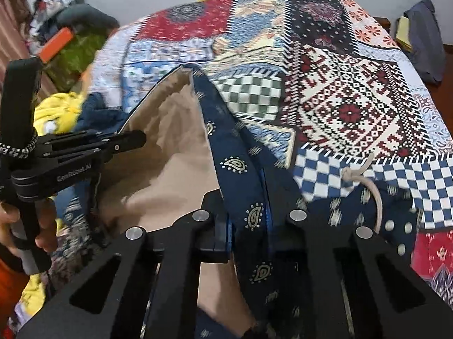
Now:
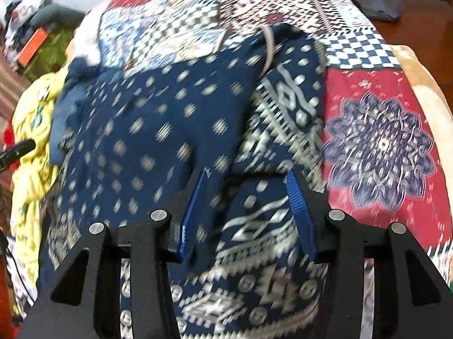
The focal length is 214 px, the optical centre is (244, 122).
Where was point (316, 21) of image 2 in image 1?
[397, 130]
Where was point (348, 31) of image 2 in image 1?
[433, 156]
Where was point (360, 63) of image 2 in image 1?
[443, 219]
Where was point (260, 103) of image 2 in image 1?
hidden
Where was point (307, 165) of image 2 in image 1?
out of view
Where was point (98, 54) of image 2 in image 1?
[119, 96]
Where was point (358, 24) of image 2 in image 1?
[442, 146]
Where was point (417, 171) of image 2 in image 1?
out of view
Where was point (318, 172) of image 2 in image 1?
out of view
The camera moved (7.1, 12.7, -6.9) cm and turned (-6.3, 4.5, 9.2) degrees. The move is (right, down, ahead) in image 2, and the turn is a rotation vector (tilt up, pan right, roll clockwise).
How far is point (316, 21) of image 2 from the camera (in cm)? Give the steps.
In image 1: (397, 130)
Lens distortion: too large to triangulate
Estimated depth: about 33.2 cm
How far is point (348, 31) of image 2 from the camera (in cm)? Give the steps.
In image 1: (433, 156)
Lens distortion: too large to triangulate
Estimated depth: about 28.6 cm
